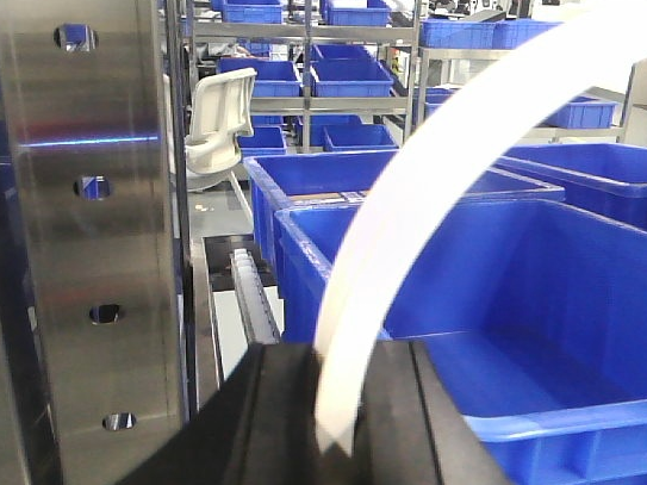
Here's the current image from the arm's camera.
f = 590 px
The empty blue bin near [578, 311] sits 60.5cm from the camera.
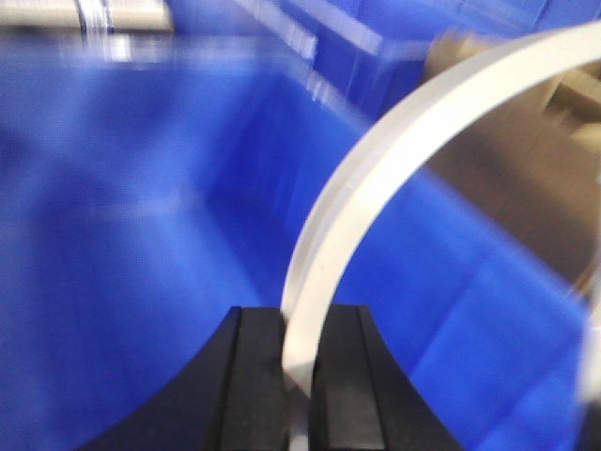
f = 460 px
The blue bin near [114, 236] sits 42.9cm from the camera.
